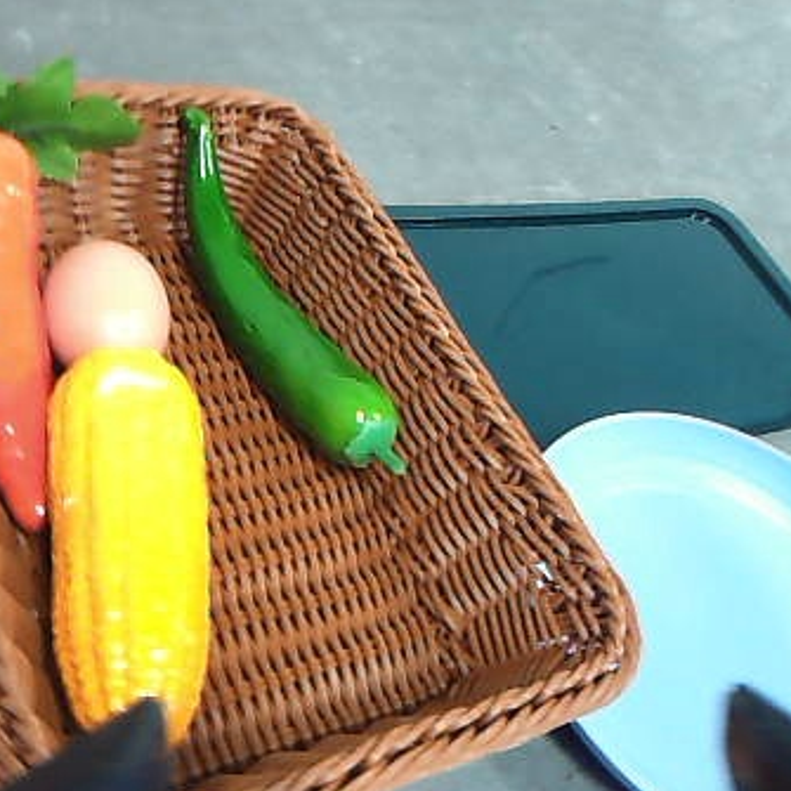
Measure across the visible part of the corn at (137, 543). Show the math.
Physical span ≈ 4.3 cm
Endpoints: (53, 546), (207, 542)
Span in the image = √((207 - 53)² + (546 - 542)²) = 154 px
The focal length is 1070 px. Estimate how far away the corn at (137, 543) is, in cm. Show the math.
Distance from the camera = focal length × physical span / span in the image = 1070 × 4.3 / 154 = 29.9 cm
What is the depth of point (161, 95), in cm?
42.5
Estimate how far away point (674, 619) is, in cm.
43.8
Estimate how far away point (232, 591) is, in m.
0.357
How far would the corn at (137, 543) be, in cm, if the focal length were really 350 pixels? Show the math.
Distance from the camera = focal length × physical span / span in the image = 350 × 4.3 / 154 = 9.8 cm
